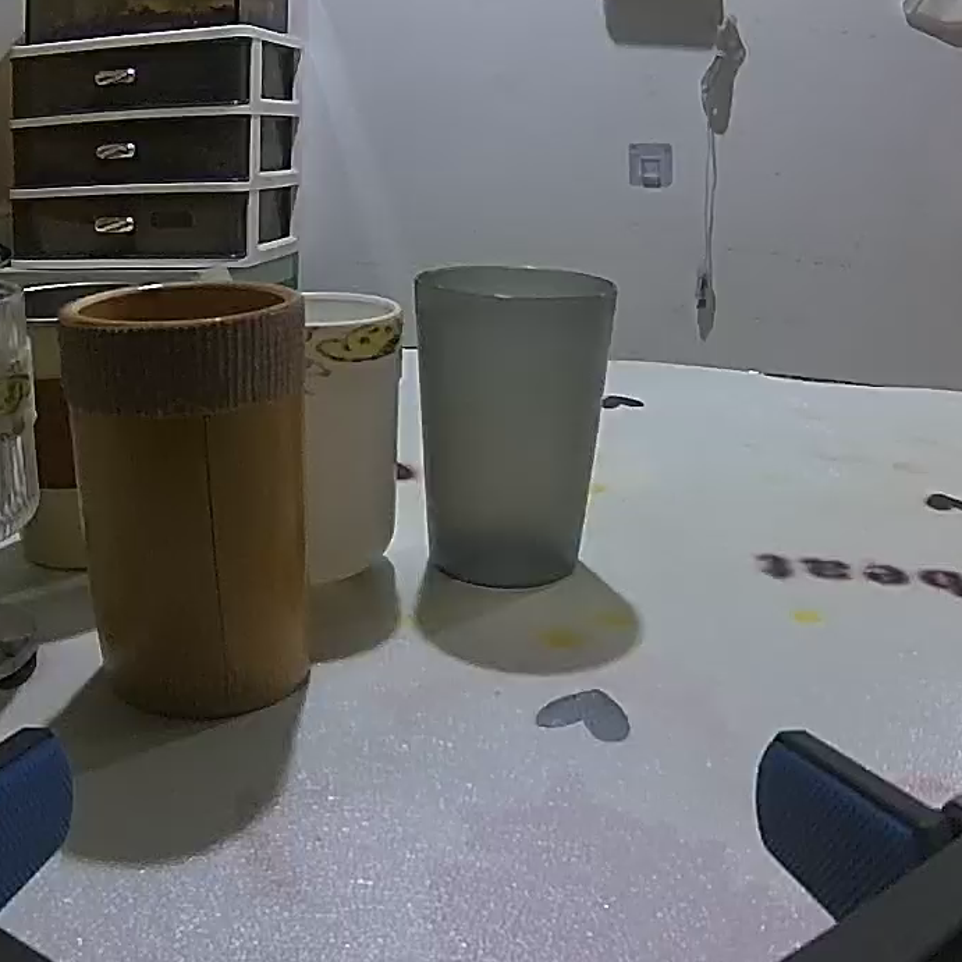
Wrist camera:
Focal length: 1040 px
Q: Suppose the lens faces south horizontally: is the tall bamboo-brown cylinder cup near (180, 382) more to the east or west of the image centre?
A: East
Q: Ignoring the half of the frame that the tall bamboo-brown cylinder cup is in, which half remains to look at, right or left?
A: Right
